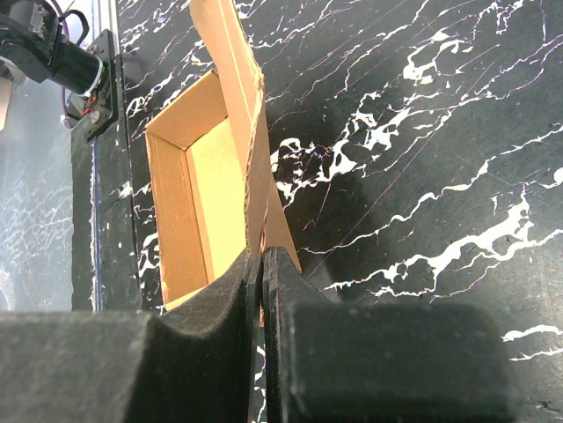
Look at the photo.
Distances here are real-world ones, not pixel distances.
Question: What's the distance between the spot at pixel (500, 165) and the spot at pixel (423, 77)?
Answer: About 8.4 cm, straight-line.

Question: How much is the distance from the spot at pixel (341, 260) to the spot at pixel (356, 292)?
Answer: About 2.4 cm.

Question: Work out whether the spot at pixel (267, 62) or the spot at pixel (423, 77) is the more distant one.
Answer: The spot at pixel (267, 62) is farther.

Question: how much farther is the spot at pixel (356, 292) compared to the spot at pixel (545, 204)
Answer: It's 4.5 cm farther away.

